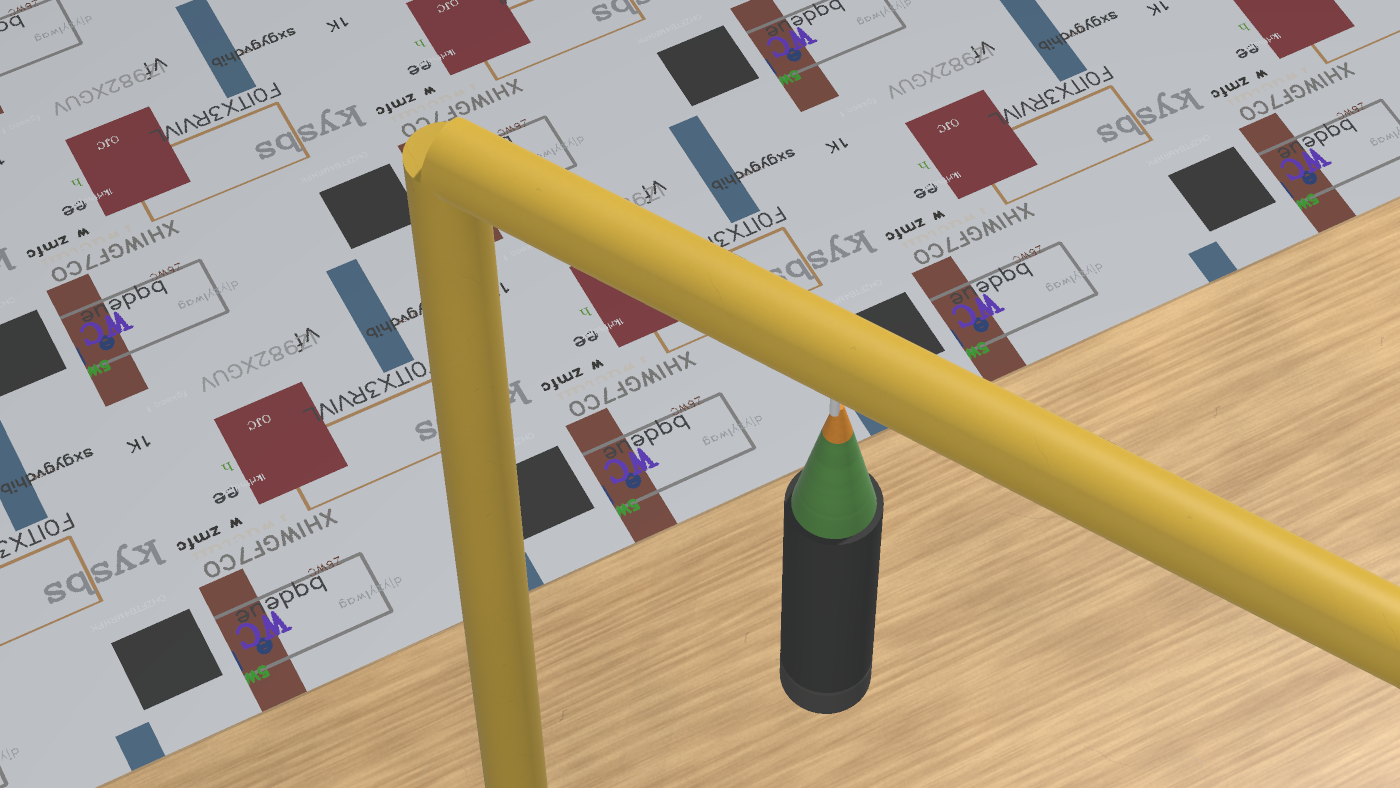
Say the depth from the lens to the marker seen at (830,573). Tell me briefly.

21 inches.

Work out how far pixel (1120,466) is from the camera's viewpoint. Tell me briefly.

Approximately 19 inches.

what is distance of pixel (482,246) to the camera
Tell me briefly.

21 inches or so.

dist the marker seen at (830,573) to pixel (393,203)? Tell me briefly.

Somewhere around 63 inches.

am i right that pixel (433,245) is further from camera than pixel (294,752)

nope

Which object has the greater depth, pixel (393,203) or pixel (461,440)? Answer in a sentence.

Pixel (393,203), it's more distant.

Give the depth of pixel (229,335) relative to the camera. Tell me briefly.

81 inches from the camera.

